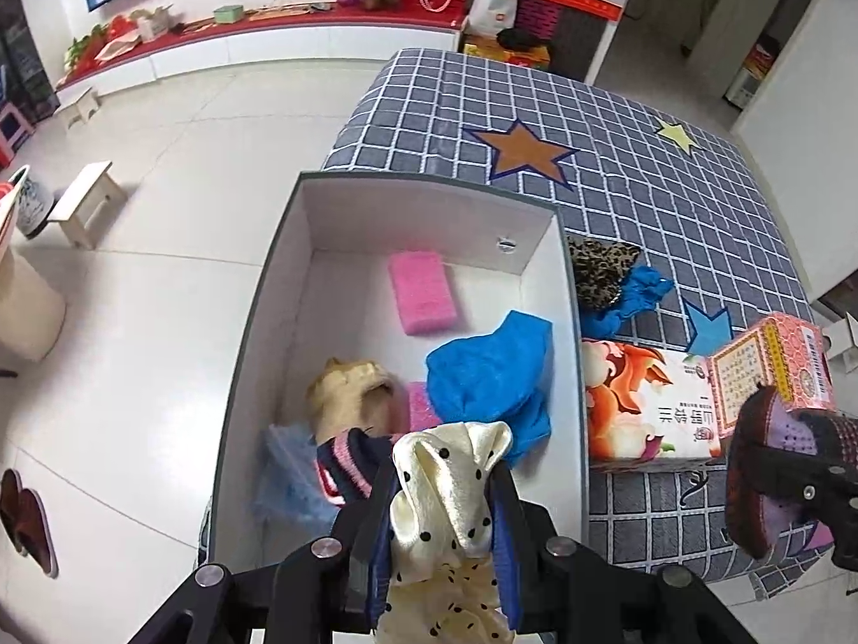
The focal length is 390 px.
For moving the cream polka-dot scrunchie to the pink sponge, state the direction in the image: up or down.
Up.
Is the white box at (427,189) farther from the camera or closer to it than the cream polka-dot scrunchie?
Farther.
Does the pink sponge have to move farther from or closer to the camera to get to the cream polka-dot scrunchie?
Closer.
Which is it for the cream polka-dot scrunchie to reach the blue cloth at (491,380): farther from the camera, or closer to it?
Farther.
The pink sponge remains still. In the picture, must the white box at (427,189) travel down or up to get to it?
Down.
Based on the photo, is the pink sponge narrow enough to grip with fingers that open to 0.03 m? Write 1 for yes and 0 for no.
0
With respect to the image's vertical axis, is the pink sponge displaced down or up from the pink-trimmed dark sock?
Up.
